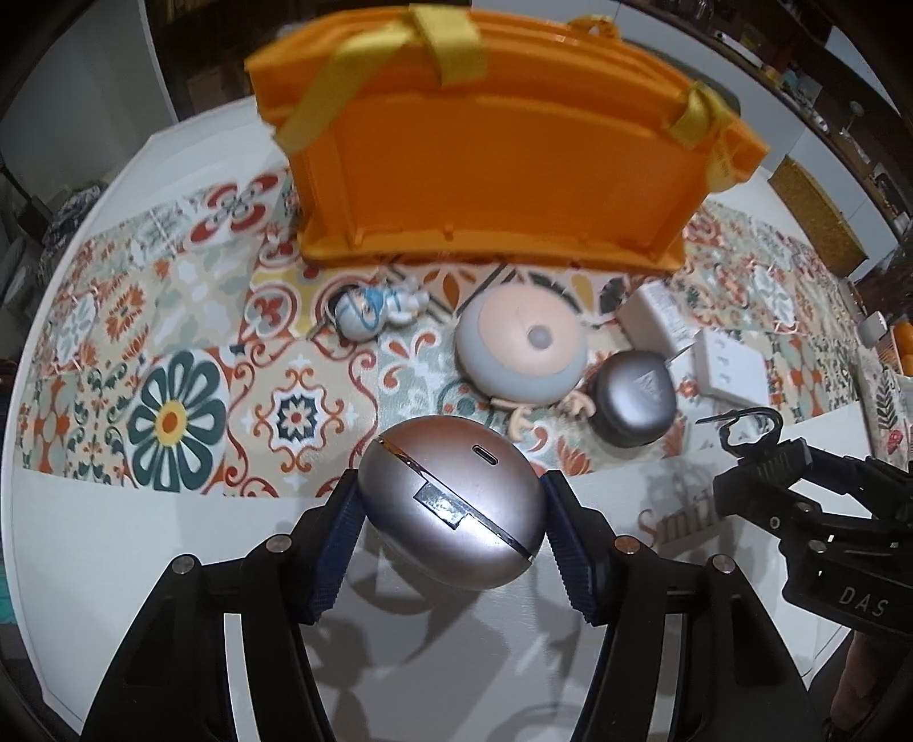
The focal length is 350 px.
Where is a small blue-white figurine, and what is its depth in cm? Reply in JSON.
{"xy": [363, 310], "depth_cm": 17.4}
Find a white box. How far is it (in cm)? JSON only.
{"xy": [730, 372], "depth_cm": 19.3}
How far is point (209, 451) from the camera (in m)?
0.16
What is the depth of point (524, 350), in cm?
16.5
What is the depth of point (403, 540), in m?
0.09
